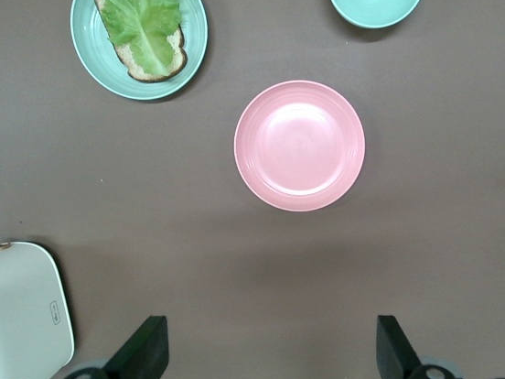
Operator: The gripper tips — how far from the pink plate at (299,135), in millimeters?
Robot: 418
